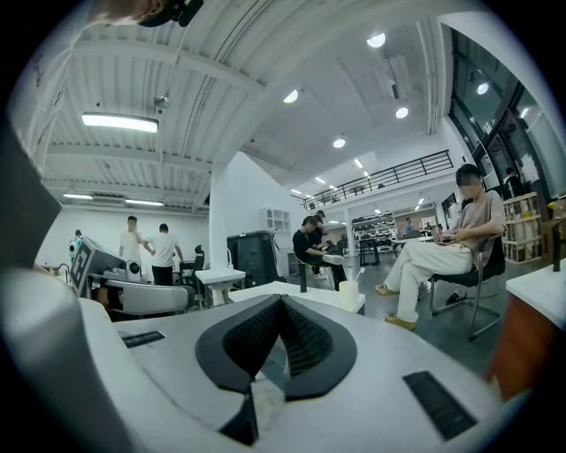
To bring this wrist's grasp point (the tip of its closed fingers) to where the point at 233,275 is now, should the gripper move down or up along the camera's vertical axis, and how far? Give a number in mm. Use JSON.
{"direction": "down", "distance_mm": 509}

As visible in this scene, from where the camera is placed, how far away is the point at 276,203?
13.239 feet

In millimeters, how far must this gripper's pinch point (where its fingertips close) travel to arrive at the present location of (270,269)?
2036

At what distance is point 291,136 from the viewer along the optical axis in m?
5.242

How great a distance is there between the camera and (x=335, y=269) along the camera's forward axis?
171.8 centimetres

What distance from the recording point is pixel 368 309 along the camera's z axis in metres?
1.123

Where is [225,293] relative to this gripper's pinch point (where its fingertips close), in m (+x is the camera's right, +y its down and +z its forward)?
(-0.731, 0.806, 1.408)

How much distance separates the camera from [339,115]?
4086 mm

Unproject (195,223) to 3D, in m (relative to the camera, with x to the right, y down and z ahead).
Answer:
(-3.164, -0.078, 4.296)

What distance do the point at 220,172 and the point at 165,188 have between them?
88.64 inches

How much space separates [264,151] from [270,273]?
5957 millimetres

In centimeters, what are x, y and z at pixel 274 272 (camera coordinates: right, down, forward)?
(-14.1, 75.3, 209.5)

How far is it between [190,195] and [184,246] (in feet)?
5.840

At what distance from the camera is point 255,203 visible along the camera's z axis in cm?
350.7

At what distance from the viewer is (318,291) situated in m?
0.717

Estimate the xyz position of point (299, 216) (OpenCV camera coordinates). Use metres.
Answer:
(0.552, -0.318, 4.567)

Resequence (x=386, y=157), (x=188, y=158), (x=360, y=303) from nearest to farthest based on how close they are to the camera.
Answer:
(x=360, y=303) < (x=188, y=158) < (x=386, y=157)

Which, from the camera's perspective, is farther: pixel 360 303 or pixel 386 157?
pixel 386 157

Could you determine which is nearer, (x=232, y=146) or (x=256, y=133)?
(x=232, y=146)

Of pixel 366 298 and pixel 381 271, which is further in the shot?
pixel 381 271

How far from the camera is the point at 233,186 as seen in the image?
3.173 metres

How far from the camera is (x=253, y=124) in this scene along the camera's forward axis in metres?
1.449

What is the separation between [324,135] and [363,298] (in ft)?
21.372

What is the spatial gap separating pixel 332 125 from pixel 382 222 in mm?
4519

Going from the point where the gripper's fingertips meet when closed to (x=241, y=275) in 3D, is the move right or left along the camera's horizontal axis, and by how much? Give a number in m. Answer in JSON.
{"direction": "left", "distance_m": 0.463}

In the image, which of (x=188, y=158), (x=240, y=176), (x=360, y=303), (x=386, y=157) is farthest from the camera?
(x=386, y=157)

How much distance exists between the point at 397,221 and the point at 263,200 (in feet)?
19.599
